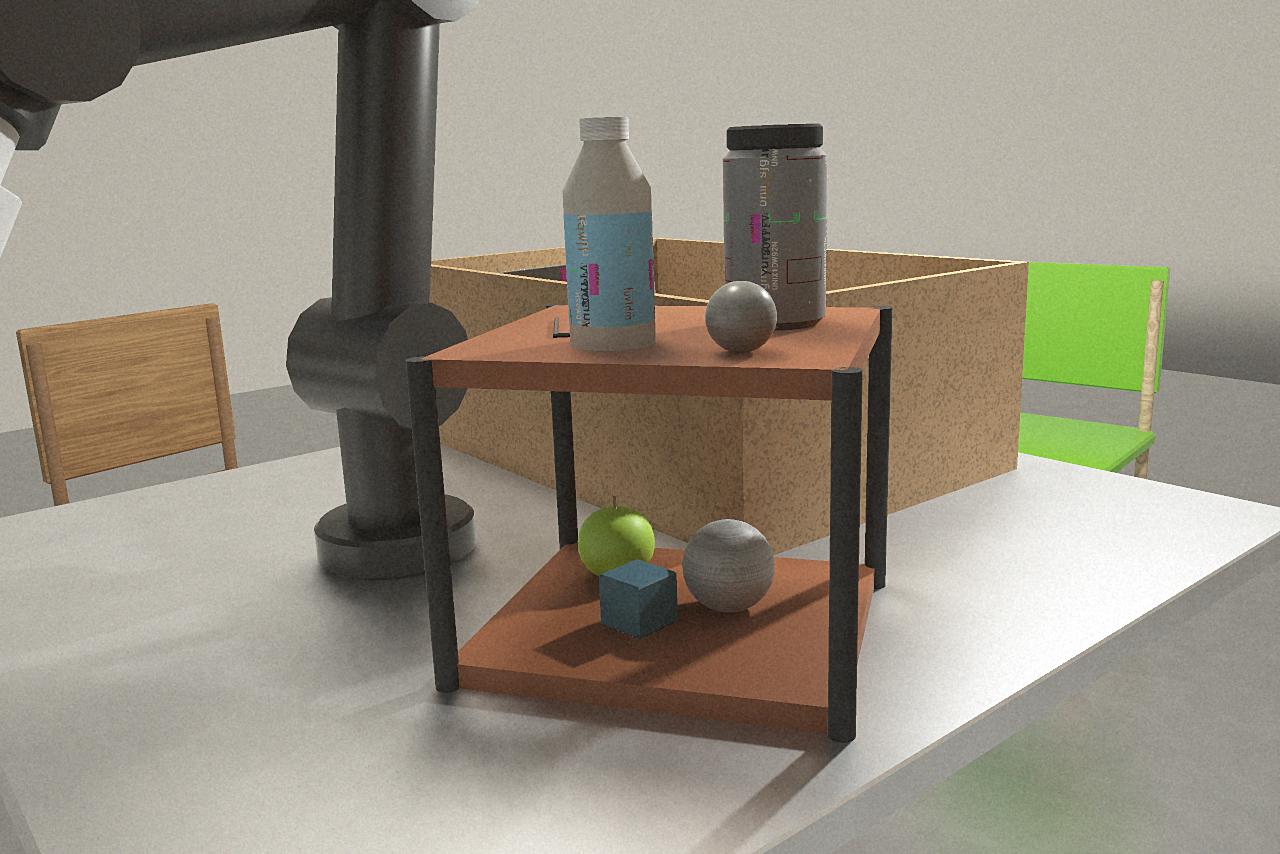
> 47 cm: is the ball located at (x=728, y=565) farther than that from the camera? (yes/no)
yes
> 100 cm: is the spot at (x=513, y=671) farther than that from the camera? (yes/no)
no
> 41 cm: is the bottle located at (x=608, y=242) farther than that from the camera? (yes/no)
yes
